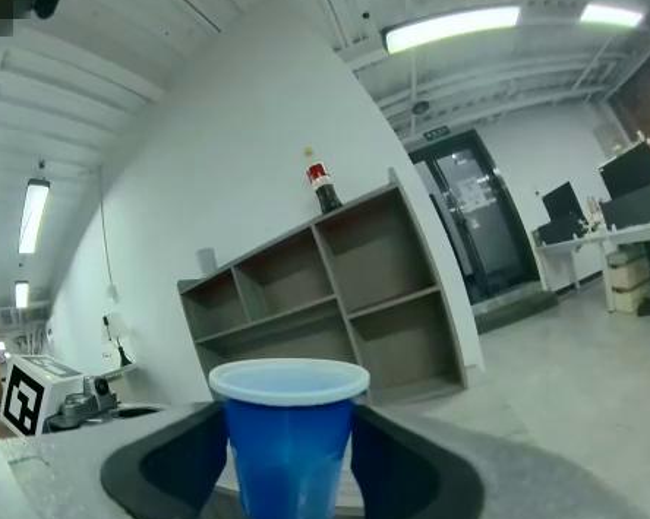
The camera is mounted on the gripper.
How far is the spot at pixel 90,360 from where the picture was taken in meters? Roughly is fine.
Depth: 1.4 meters.
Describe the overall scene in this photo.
The photo shows a tilted, wide-angle view of an indoor room with white walls, a pale floor and bright ceiling lights. A blue cup is held by a dark gripper in the foreground, with an empty shelving unit against the wall behind it. A dark-framed door and a desk with monitors are on the right.
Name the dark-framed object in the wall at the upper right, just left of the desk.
A door
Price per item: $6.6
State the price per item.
The price per item is $6.6.
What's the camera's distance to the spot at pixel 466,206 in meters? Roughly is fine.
3.0 meters, roughly.
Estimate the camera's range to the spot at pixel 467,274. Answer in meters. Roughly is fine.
Roughly 3.0 meters from the viewpoint.
